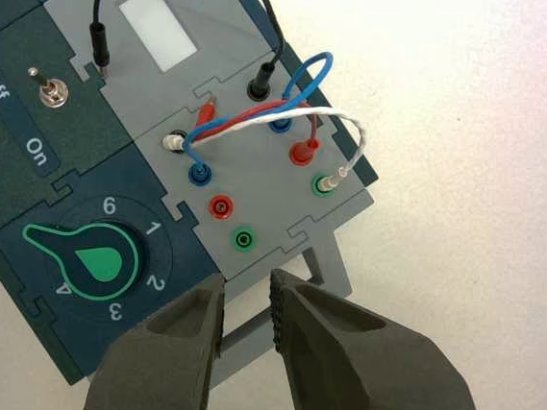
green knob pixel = (93, 257)
